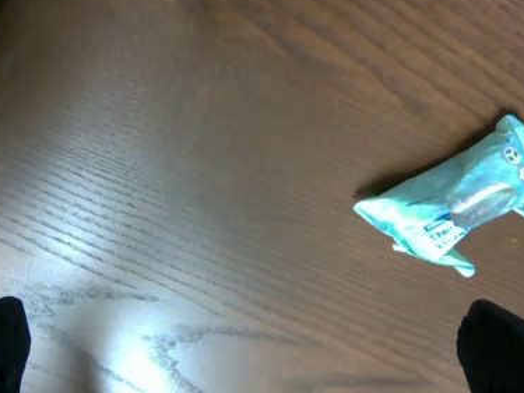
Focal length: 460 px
Estimate how far from the lens the teal packet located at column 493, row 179 is. Answer in centimeters.
Answer: 28.1 centimetres
Which side of the fingers is the teal packet on, and how far over, in centimeters?
Answer: right by 15.8 centimetres
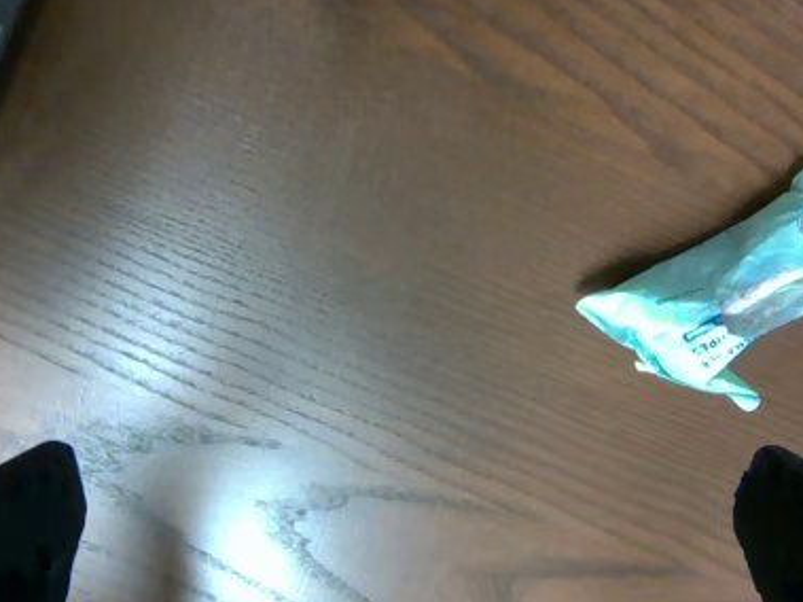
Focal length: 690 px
Estimate how far from the lens the green packet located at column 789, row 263 is. Answer in centimeters.
Answer: 28.1 centimetres
Which side of the fingers is the green packet on, and how far over, in centimeters?
Answer: right by 15.8 centimetres
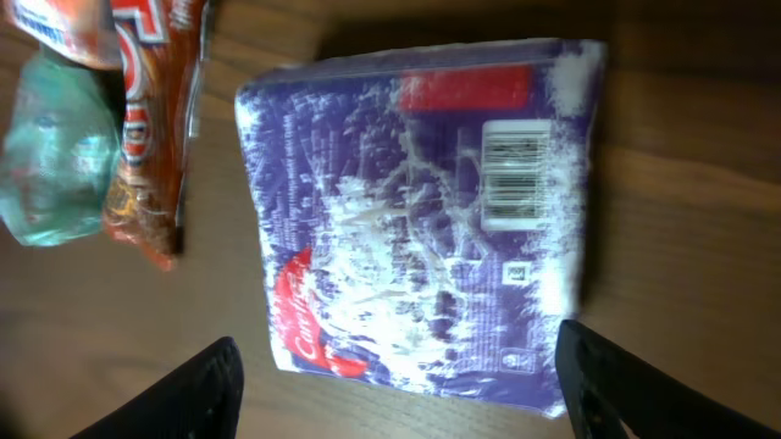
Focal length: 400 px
Estimate how far from the lens the orange-brown packet located at column 161, row 24 is. Answer in centimeters.
Answer: 16.8 centimetres
Which side of the fingers is the orange-brown packet located at column 161, row 24 on, and how far over, in centimeters?
Answer: left by 9.7 centimetres
